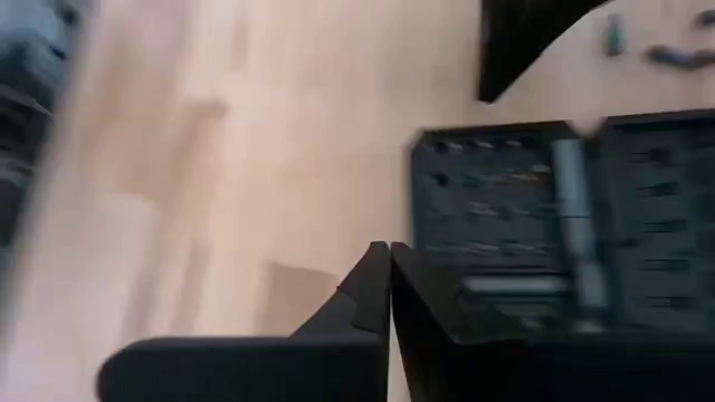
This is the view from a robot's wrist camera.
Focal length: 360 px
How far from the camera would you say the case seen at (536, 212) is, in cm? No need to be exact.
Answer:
19 cm
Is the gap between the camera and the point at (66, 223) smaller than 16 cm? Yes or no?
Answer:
No
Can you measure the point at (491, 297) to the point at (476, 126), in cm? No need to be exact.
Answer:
9 cm
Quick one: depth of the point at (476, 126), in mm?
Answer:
203 mm
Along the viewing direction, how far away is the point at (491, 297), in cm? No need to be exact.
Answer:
18 cm
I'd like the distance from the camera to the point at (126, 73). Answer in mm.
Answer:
272 mm
